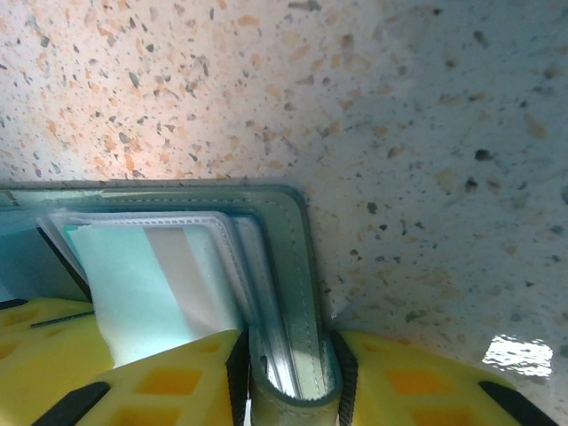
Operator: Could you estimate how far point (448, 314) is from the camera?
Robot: Roughly 73 mm.
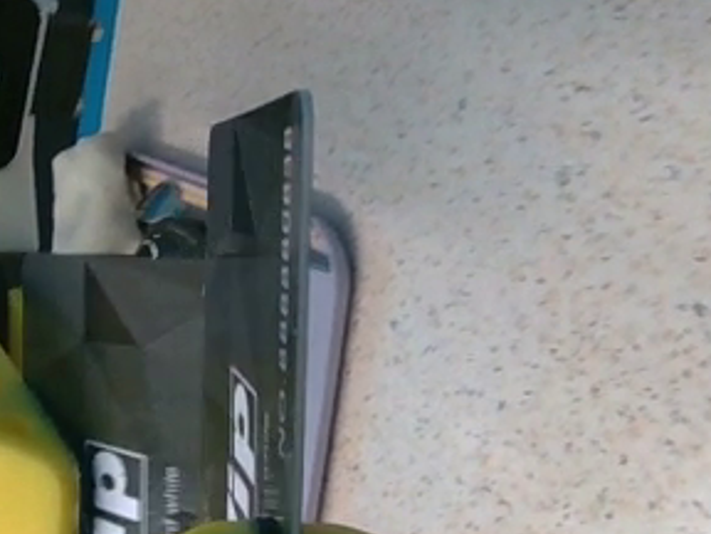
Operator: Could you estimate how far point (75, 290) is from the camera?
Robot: Roughly 159 mm.
